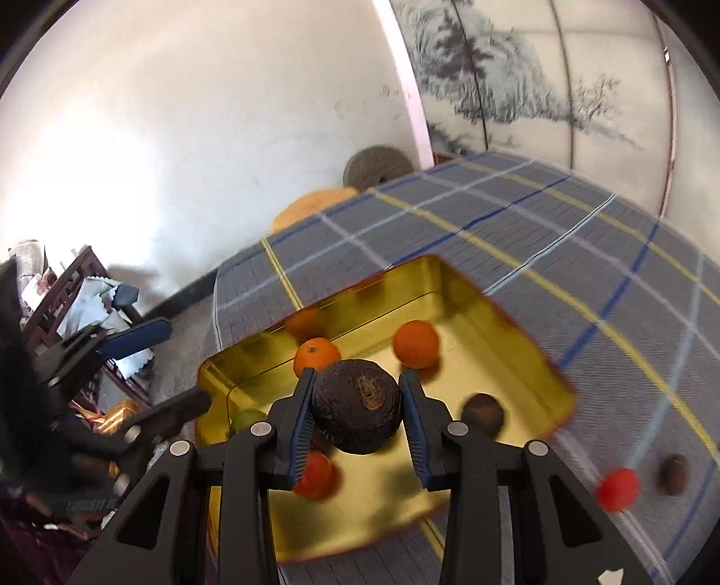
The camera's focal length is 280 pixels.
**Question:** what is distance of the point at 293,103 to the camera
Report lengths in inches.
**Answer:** 47.4 in

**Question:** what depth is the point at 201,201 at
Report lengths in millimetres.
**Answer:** 1343 mm

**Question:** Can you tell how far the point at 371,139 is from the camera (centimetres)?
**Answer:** 148.9 cm

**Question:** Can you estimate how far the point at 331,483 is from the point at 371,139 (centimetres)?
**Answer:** 175.7 cm

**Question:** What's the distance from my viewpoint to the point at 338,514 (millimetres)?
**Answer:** 148 mm

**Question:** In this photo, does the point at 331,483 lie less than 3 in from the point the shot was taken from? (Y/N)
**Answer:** N

